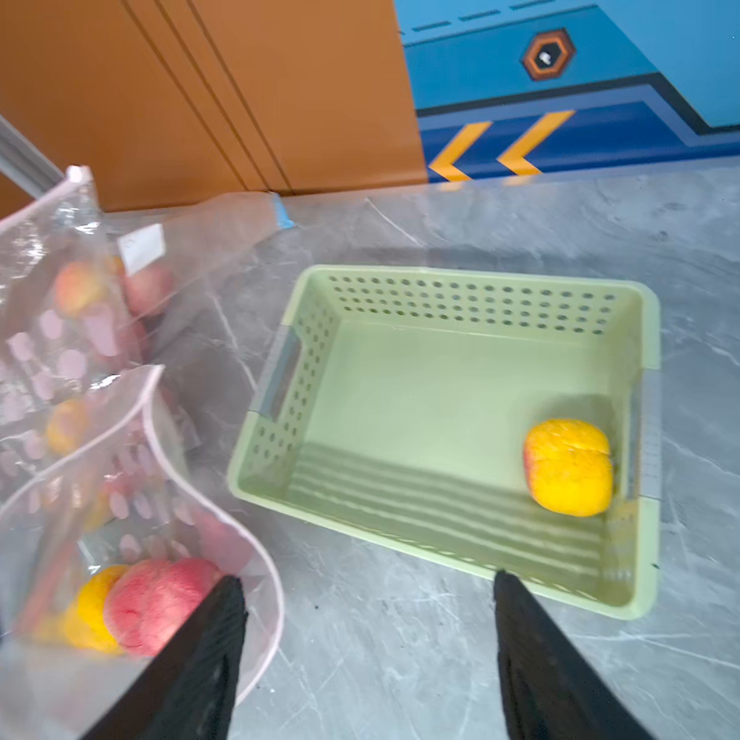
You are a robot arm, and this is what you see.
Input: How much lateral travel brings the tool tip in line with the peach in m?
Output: 0.140 meters right
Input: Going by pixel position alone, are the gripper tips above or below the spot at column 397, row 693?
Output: above
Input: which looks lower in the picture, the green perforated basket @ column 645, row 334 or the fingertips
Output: the fingertips
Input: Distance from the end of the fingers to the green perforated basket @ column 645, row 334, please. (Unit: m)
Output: 0.278 meters
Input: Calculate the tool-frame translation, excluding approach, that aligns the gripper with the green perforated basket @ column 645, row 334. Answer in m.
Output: 0.189 meters right, 0.024 meters down
